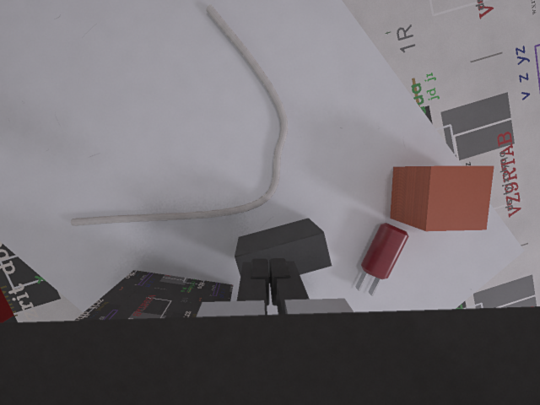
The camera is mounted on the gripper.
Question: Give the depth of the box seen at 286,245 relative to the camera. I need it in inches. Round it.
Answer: 6

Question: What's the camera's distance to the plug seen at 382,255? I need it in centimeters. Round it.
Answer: 20

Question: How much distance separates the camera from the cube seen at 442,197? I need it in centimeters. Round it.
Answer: 16

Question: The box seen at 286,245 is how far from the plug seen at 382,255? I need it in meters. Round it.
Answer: 0.09

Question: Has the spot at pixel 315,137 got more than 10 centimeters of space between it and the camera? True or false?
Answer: True

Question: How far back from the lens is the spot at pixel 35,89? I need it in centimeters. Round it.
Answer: 18

